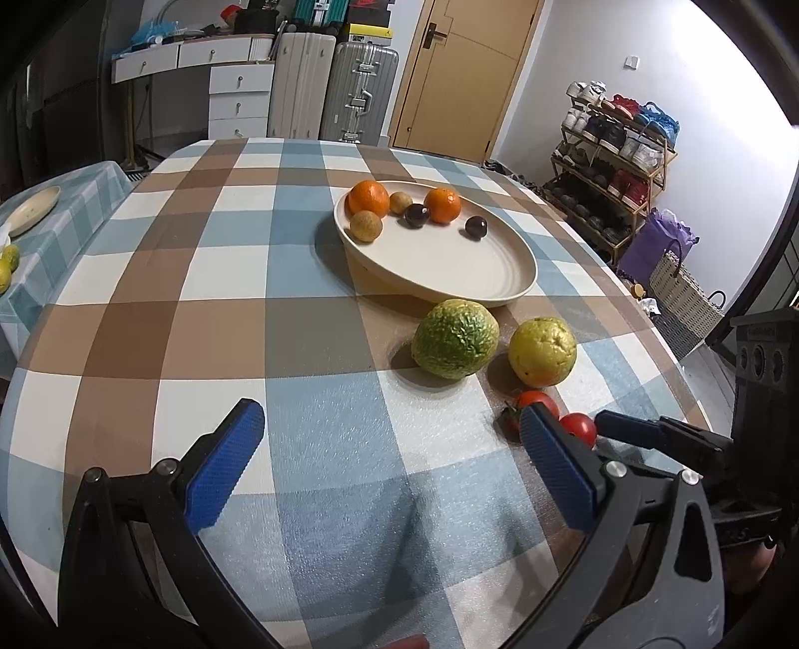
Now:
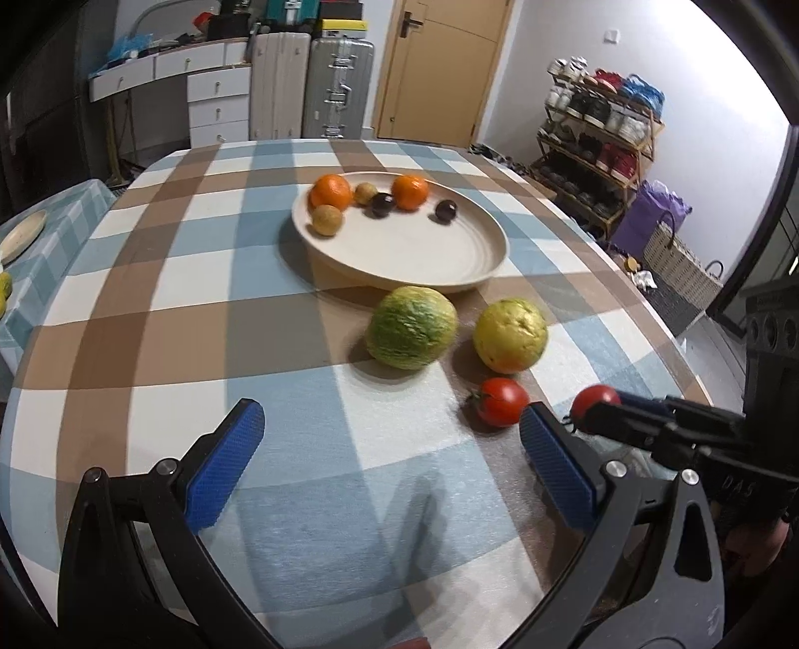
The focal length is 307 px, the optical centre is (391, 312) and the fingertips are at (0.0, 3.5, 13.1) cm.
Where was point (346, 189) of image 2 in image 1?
[385, 197]
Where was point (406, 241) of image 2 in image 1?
[440, 253]
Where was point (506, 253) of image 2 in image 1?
[535, 273]
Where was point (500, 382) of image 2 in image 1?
[535, 395]
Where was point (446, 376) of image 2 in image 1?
[482, 388]
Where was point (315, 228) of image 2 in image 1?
[353, 232]
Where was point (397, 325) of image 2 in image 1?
[449, 335]
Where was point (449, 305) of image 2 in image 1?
[493, 319]
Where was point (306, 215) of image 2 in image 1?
[344, 219]
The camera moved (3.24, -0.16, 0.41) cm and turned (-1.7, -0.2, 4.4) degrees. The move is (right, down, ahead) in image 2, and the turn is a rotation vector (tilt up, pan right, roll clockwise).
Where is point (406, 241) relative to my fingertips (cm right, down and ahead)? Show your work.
In image 1: (440, 253)
Lens distortion: small
With the camera's turn undone = (440, 253) rotated by (1.7, 0.2, -4.4) degrees = (436, 240)
Disparity in x = 436 − 406 = 30 px
Pixels from centre = 436 − 391 = 45 px
Depth = (focal length × move right − pixels from centre × move ahead) ÷ disparity = (307 × 3.24 − 45 × 0.41) ÷ 30 = (994.68 − 18.45) ÷ 30 = 976.23 ÷ 30 = 32.5 cm
Right of the camera ≈ 1.6 cm
Down from the camera ≈ -7.7 cm
From the fingertips = (right, down, depth) − fingertips = (1.6, -7.7, 32.5) − (0.0, 3.5, 13.1) = (1.6, -11.2, 19.4) cm
Is that point where the fingertips would close? no
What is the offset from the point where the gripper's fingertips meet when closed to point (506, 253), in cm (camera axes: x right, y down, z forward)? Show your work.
In image 1: (535, 273)
Lens distortion: too large to triangulate
Estimated depth ≈ 28.3 cm
Right of the camera ≈ 11.2 cm
Down from the camera ≈ -5.7 cm
From the fingertips = (right, down, depth) − fingertips = (11.2, -5.7, 28.3) − (0.0, 3.5, 13.1) = (11.2, -9.2, 15.2) cm
Is that point where the fingertips would close? no
